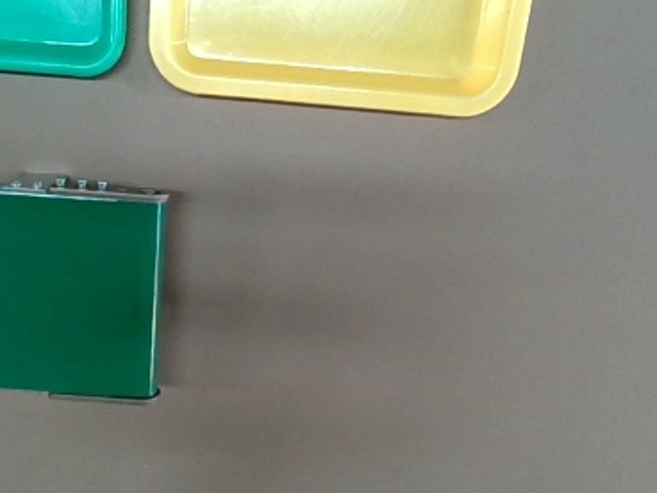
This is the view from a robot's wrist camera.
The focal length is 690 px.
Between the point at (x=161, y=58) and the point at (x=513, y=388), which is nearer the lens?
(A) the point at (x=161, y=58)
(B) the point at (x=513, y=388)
A
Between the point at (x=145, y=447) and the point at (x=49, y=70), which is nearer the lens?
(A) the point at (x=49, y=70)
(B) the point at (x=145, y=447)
A
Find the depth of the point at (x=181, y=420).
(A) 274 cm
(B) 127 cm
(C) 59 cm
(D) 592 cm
C
